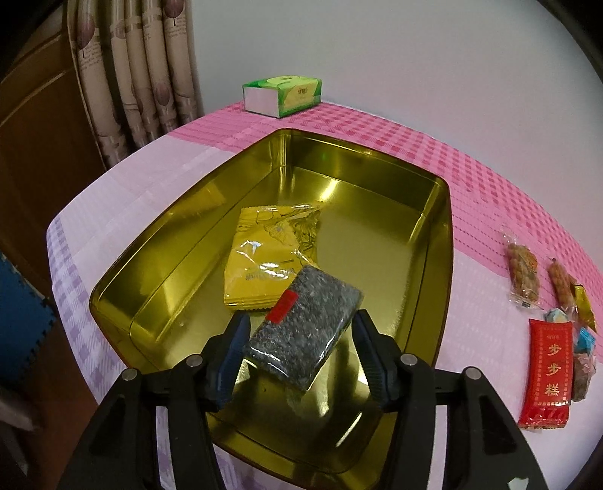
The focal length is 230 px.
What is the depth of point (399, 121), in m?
0.390
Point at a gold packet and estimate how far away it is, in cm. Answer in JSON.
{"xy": [275, 239], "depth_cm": 15.7}
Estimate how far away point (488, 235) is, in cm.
20.7
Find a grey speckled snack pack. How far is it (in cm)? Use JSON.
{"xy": [296, 337], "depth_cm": 10.3}
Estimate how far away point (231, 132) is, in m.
0.322
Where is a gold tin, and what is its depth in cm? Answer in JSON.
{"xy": [384, 239], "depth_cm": 19.2}
